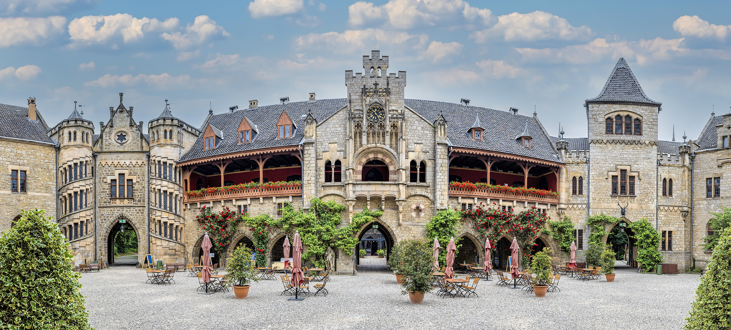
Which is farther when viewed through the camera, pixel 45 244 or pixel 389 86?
pixel 389 86

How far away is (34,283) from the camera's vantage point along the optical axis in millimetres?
10719

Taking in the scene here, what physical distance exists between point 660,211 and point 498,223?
1247cm

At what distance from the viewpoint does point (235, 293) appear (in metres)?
22.2

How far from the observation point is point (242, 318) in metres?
18.4

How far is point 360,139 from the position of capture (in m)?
34.7

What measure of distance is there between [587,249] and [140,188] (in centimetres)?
2986

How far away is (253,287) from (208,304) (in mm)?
5097

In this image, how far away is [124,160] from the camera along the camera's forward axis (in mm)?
36969

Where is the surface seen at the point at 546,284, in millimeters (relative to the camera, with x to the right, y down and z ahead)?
(7545, 4997, 23547)

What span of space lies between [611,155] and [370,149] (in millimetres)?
17002

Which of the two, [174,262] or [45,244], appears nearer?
[45,244]

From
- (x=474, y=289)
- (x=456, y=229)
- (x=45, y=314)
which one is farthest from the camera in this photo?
(x=456, y=229)

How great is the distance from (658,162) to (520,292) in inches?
795

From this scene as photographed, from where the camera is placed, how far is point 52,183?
3753cm

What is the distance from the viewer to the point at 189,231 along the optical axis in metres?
37.5

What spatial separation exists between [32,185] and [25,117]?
5.11 metres

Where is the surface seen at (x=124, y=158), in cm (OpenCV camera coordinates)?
(-1577, -44, 3697)

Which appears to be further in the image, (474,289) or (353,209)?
(353,209)

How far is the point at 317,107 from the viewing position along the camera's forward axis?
40.4 m

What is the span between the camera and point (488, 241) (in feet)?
96.4

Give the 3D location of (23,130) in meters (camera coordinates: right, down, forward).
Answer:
(-22.60, -2.26, 37.34)

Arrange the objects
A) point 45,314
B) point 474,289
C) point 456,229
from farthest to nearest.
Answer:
point 456,229, point 474,289, point 45,314
